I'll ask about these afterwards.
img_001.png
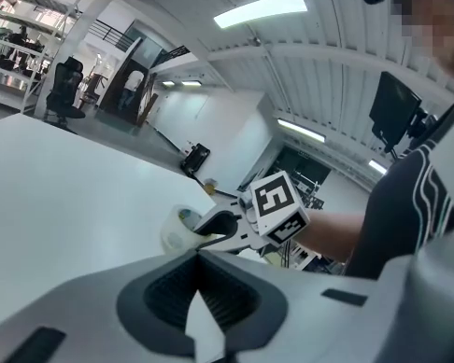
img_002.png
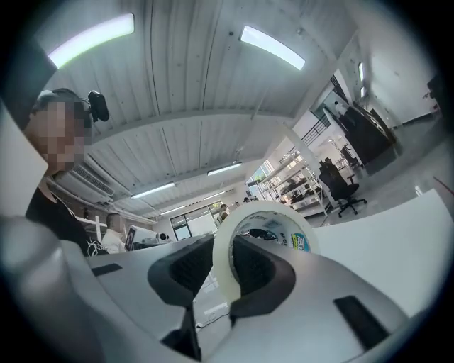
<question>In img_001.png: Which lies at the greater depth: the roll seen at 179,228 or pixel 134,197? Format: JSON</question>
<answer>{"result": "pixel 134,197"}</answer>
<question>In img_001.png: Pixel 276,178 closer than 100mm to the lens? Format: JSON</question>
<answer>{"result": false}</answer>
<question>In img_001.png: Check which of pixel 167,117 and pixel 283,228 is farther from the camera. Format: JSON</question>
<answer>{"result": "pixel 167,117"}</answer>
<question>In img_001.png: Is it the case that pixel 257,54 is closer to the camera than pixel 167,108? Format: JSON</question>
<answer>{"result": true}</answer>
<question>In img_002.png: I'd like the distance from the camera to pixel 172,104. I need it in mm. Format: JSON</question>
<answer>{"result_mm": 1308}</answer>
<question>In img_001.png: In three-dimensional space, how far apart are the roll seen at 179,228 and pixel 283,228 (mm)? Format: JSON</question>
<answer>{"result_mm": 172}</answer>
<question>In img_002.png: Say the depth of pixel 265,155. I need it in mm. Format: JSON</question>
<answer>{"result_mm": 4185}</answer>
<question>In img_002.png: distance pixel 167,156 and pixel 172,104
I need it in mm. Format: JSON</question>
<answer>{"result_mm": 1188}</answer>
